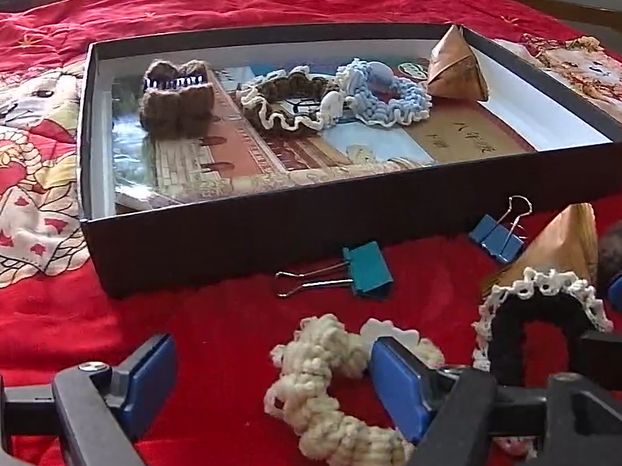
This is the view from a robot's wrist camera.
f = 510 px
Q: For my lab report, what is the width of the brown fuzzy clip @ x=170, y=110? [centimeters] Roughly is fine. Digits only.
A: 4
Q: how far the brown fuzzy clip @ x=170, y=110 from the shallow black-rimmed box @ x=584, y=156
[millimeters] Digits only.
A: 236
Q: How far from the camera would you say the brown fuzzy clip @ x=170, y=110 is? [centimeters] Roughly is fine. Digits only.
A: 28
